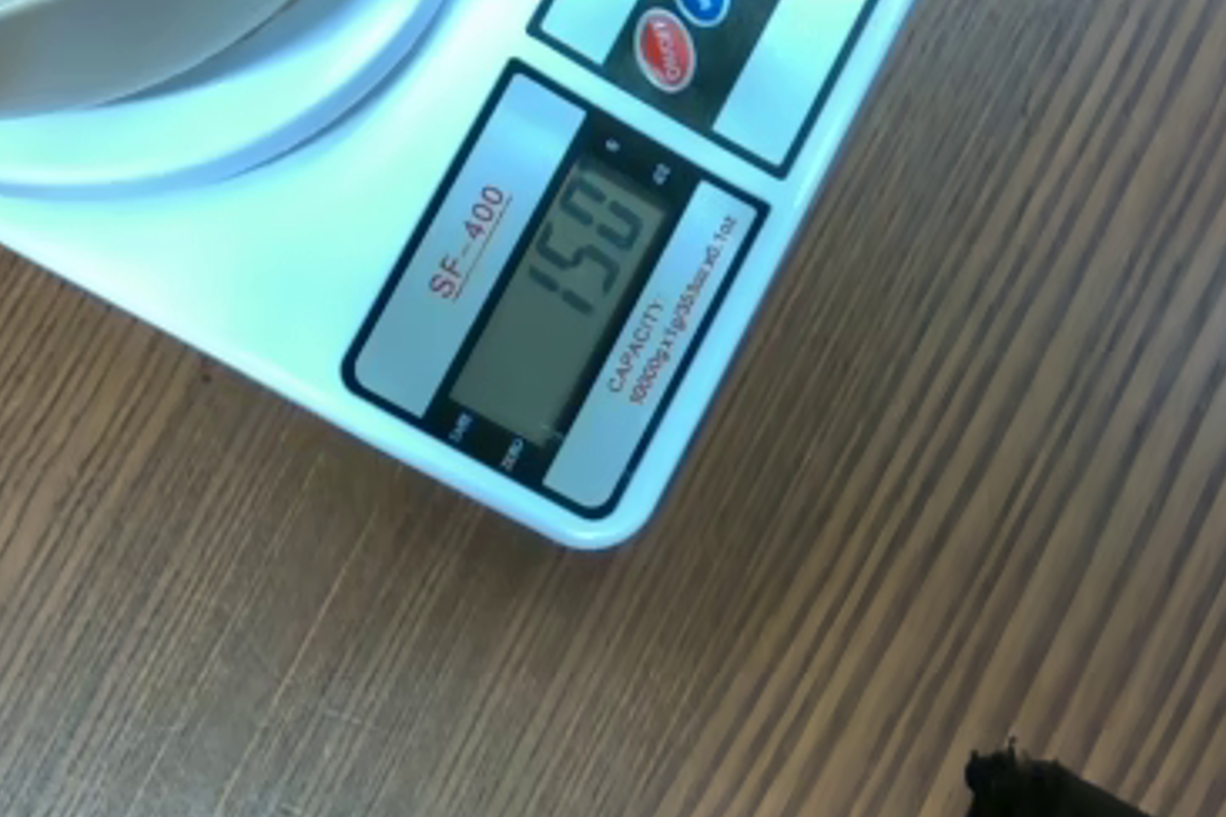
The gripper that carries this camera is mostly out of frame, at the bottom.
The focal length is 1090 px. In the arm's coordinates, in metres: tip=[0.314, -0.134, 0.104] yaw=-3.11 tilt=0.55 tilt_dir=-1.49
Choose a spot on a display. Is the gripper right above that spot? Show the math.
Display: pixel (587, 269)
Where the gripper would land: (503, 651)
Gap right in the image ≈ 0.016 m
Gap up in the image ≈ 0.072 m
Image right, in the arm's axes = (cos(yaw), sin(yaw)) = (cos(-3.11), sin(-3.11)) = (-1.000, -0.032)
Image up, in the arm's axes = (-sin(yaw), cos(yaw)) = (0.032, -1.000)
Move = gap right * image right + gap up * image up = 0.016 * (-1.000, -0.032) + 0.072 * (0.032, -1.000) = (-0.014, -0.073) m
Target = tip + move = (0.314, -0.134) + (-0.014, -0.073) = (0.300, -0.207) m
Distance to move = sqrt((-0.014)^2 + (-0.073)^2) = 0.074 m
Lined up (within 0.02 m)? 0.074 >= 0.02, so no
